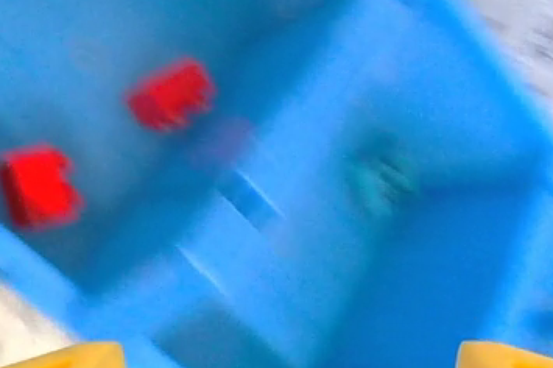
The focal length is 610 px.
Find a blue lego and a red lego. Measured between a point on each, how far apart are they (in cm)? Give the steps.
Blue lego: pixel (373, 206), depth ≈ 40.2 cm
Red lego: pixel (41, 195), depth ≈ 26.2 cm
Difference across the image ≈ 16.4 cm
Depth difference = 40.2 - 26.2 = 14.0 cm
Straight-line distance = sqrt(difference across the image^2 + depth difference^2) = sqrt(16.4^2 + 14.0^2) = 21.6 cm
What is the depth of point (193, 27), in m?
0.356
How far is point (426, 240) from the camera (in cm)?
38.0
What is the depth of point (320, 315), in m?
0.372
